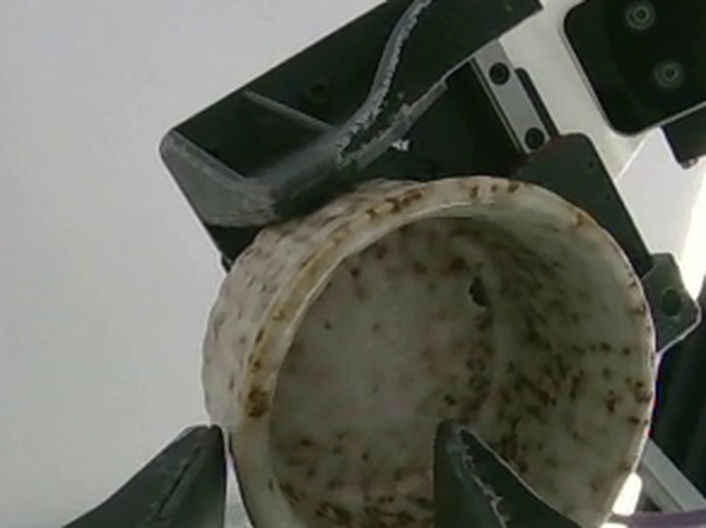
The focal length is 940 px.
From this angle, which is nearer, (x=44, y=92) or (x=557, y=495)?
(x=557, y=495)

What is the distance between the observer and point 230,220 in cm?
17.9

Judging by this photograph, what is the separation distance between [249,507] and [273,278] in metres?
0.03

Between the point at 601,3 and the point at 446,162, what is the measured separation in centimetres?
6.3

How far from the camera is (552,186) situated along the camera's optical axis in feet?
0.82

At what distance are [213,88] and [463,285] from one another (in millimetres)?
551

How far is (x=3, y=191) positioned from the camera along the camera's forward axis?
0.69 metres

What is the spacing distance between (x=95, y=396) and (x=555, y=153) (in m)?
0.63

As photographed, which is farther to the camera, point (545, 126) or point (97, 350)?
point (97, 350)

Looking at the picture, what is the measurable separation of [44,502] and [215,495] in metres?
0.78

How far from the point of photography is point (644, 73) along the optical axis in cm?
27.1

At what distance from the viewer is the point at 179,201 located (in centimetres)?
73.4

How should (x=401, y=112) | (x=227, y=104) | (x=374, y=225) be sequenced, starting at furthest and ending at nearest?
1. (x=227, y=104)
2. (x=401, y=112)
3. (x=374, y=225)

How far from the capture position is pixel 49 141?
0.68m

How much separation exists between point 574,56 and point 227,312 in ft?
0.54

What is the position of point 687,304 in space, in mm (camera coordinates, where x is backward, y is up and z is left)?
(-252, -11, -89)

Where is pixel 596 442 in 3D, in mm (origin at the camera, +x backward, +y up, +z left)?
(-163, -31, -42)

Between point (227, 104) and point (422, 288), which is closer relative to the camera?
point (422, 288)

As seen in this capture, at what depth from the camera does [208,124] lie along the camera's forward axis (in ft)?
0.72

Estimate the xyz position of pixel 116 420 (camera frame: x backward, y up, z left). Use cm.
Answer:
(-81.7, -13.8, 20.9)

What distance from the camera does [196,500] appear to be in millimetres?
112

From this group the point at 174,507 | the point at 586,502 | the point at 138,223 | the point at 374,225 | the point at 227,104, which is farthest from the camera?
the point at 138,223

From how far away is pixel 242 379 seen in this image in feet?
0.43
